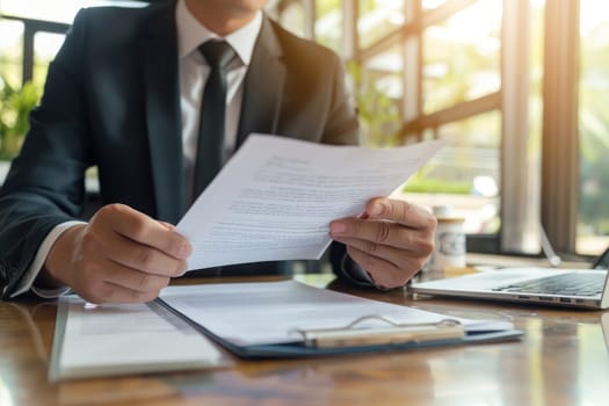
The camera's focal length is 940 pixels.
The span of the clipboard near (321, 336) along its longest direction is 27 centimetres.
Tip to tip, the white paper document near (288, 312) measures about 30 centimetres.
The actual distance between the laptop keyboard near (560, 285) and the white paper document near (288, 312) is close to 33 centimetres.
